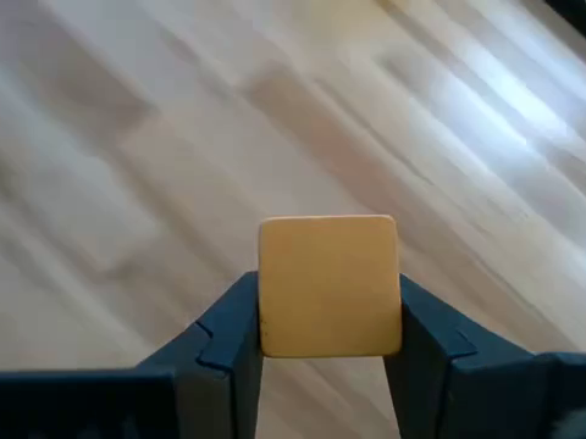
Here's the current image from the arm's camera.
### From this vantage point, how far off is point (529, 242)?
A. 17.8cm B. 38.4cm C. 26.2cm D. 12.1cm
C

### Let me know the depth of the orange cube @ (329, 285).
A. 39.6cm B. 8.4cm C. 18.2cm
B

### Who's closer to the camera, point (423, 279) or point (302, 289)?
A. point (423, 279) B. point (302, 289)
B

